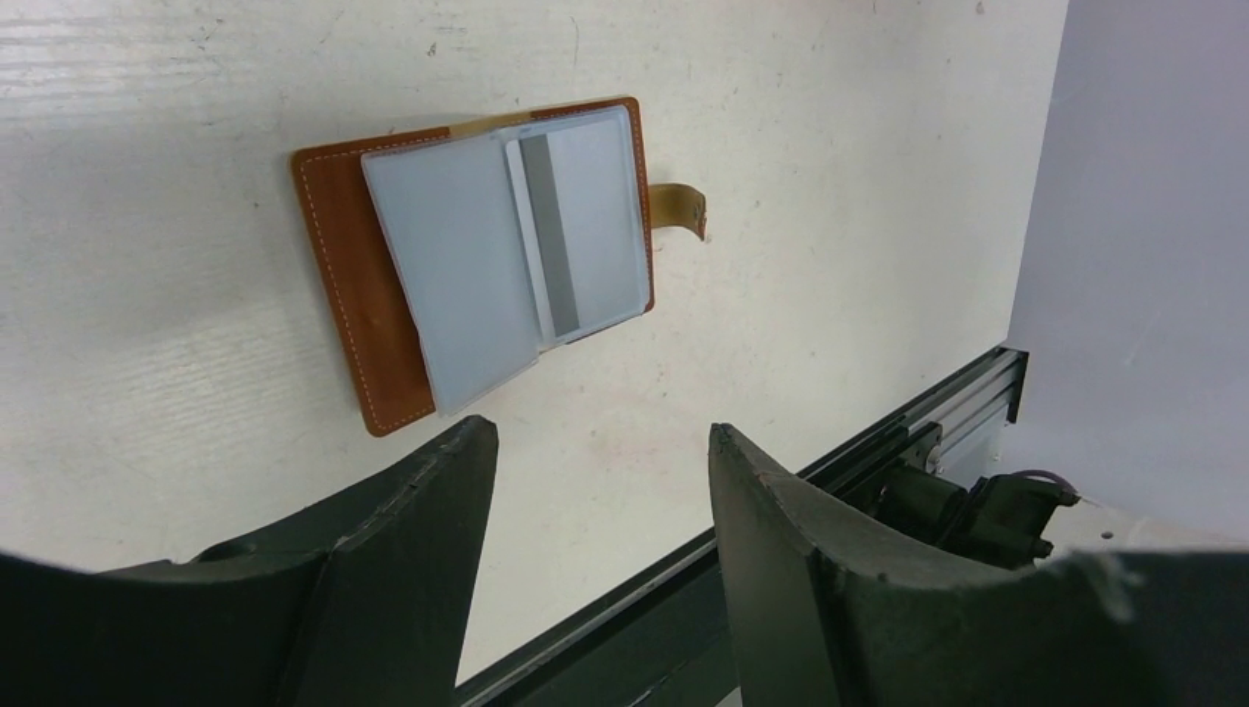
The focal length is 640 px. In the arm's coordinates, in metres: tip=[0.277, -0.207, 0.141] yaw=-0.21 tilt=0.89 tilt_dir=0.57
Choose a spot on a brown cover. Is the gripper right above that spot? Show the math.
Brown cover: at (379, 338)
Where the gripper would land: (395, 329)
Offset right in the picture ~ -0.004 m
Offset up in the picture ~ -0.003 m
Picture right, in the arm's axes = (cos(yaw), sin(yaw)) = (cos(-0.21), sin(-0.21)) = (0.978, -0.208)
Picture up, in the arm's axes = (-sin(yaw), cos(yaw)) = (0.208, 0.978)
Move = offset right * picture right + offset up * picture up = -0.004 * (0.978, -0.208) + (-0.003) * (0.208, 0.978) = (-0.005, -0.002) m
Goal = tip + move = (0.277, -0.207) + (-0.005, -0.002) = (0.272, -0.209) m
Distance to move = sqrt((-0.005)**2 + (-0.002)**2) = 0.005 m
Lined up (within 0.02 m)? 0.005 < 0.02, so yes
